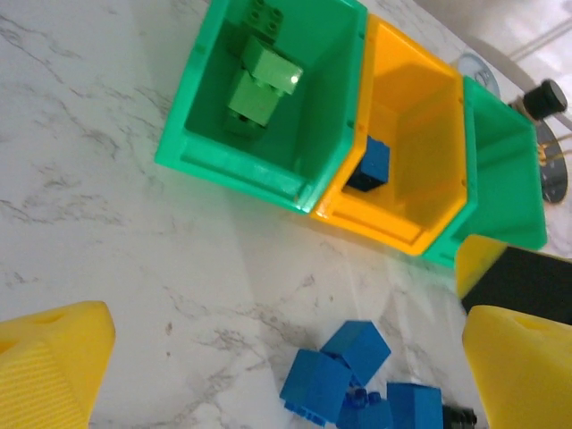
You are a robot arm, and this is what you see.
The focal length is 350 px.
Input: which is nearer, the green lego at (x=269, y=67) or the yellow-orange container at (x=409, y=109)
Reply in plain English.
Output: Between the green lego at (x=269, y=67) and the yellow-orange container at (x=409, y=109), the lens is nearest to the green lego.
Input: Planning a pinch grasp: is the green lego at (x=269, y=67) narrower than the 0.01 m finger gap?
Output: no
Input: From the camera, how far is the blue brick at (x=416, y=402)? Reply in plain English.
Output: From where the picture was taken, the blue brick at (x=416, y=402) is about 0.28 m away.
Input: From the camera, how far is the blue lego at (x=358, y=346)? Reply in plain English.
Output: The image puts the blue lego at (x=358, y=346) at a depth of 0.27 m.
